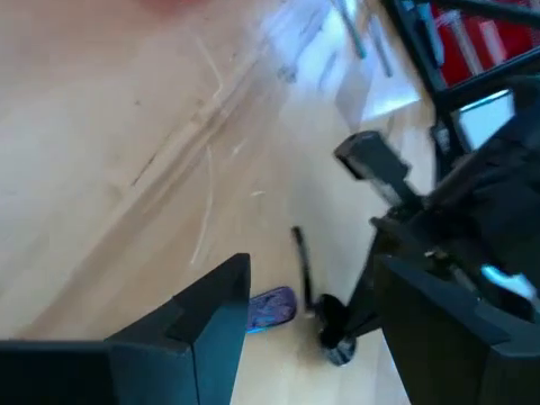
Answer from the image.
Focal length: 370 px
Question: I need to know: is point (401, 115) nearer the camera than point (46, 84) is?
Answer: no

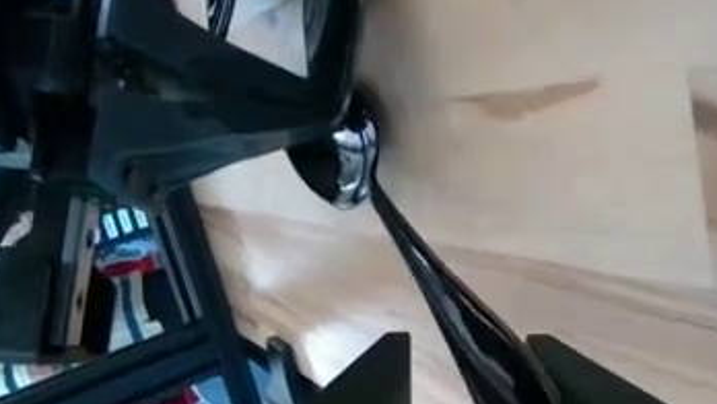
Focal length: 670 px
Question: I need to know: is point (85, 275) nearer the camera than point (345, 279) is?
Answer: yes

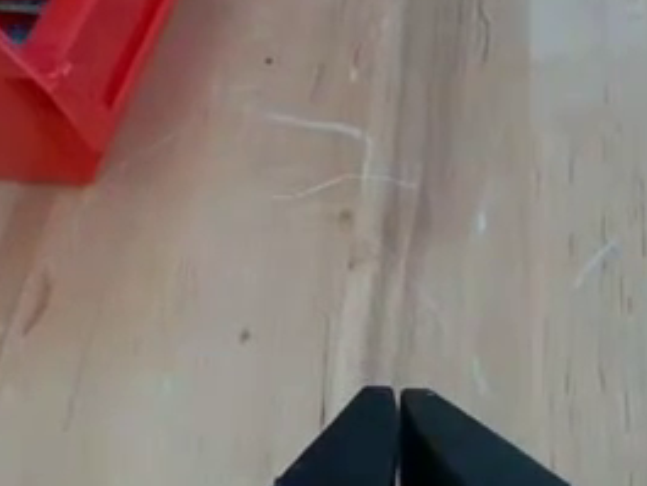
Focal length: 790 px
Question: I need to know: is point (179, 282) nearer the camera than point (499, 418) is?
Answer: no

